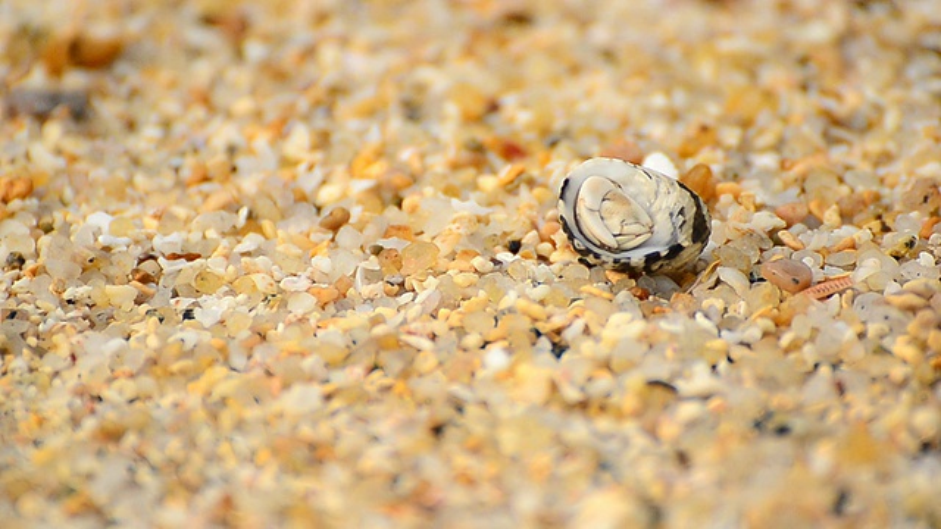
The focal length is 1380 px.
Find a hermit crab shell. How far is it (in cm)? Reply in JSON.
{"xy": [631, 216], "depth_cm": 15.8}
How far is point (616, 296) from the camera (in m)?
0.158
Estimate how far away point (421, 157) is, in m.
0.196
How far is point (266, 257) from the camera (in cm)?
17.2
